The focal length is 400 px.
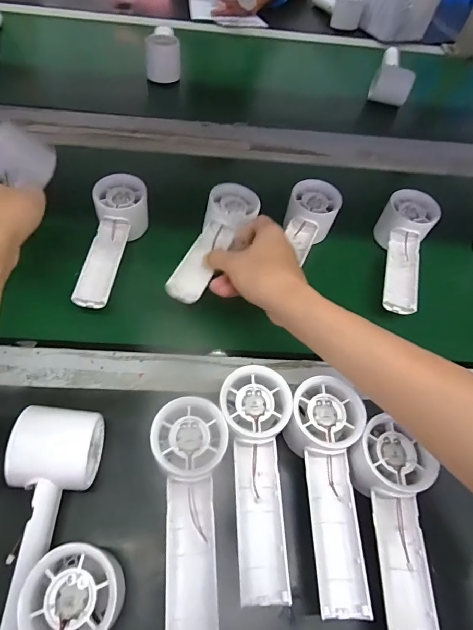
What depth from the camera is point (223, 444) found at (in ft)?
1.02

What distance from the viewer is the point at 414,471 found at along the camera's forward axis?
325 mm

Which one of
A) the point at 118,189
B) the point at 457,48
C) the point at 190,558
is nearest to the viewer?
the point at 190,558

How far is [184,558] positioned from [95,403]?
0.16 metres

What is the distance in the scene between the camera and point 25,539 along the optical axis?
0.896 feet

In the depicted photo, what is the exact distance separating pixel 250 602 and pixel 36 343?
27.7 cm

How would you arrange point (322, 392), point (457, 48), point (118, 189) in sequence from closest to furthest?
point (322, 392) < point (118, 189) < point (457, 48)

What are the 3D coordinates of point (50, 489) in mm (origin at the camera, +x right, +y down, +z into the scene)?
(-134, 124, 292)

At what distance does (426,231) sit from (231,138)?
30.0 cm

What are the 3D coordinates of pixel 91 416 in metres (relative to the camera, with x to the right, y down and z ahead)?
(-0.115, 0.079, 0.318)

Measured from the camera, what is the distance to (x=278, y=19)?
0.93m

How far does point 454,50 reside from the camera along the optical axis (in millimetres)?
843

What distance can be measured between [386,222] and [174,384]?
31.3 centimetres

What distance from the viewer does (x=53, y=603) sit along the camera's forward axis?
254 mm

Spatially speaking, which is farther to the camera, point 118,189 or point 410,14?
point 410,14

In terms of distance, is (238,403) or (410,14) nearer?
(238,403)

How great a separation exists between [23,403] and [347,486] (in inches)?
11.23

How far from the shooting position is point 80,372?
37.6 cm

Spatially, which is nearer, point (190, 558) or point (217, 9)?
point (190, 558)

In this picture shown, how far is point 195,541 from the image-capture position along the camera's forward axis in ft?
0.98

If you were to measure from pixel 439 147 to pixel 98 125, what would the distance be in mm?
532

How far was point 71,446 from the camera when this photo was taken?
296 mm

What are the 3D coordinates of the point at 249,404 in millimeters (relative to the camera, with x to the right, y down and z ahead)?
(9, 71, 332)
